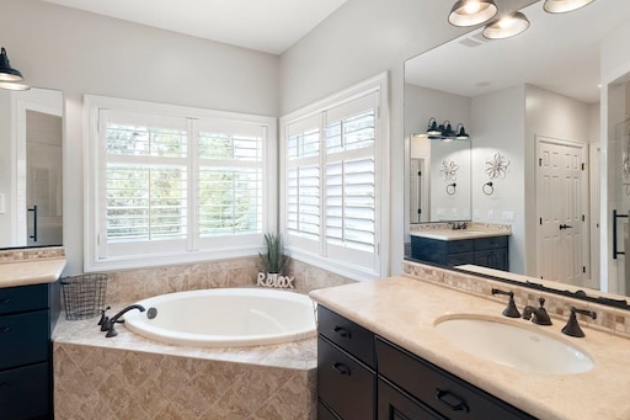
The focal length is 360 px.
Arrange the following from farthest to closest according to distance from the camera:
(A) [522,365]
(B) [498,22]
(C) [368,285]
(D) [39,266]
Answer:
(D) [39,266], (C) [368,285], (B) [498,22], (A) [522,365]

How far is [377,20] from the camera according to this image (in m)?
2.28

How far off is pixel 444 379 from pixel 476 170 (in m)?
1.06

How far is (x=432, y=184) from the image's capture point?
2.00 metres

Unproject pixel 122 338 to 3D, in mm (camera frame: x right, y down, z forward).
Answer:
(-1165, 775, 2280)

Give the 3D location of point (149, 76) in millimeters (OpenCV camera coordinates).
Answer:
(-1348, -1090, 3009)

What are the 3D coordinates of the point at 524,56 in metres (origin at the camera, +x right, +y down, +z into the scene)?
(0.93, -0.68, 1.55)

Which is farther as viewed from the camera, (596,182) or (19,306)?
(19,306)

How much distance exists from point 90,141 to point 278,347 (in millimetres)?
2120

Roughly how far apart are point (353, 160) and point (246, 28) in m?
1.50

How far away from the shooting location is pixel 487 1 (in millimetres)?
1482

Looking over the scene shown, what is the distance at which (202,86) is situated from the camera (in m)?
3.22

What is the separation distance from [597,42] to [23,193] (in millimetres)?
3401

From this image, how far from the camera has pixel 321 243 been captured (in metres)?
2.90

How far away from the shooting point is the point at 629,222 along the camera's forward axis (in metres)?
1.22

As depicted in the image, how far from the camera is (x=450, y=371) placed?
1.05 m

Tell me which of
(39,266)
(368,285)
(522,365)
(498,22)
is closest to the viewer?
(522,365)

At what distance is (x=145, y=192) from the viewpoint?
119 inches

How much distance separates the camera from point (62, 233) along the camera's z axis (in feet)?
9.13

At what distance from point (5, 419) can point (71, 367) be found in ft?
1.40

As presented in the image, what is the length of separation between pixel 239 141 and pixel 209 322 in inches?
63.4

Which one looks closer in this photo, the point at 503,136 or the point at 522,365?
the point at 522,365

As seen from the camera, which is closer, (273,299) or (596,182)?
(596,182)
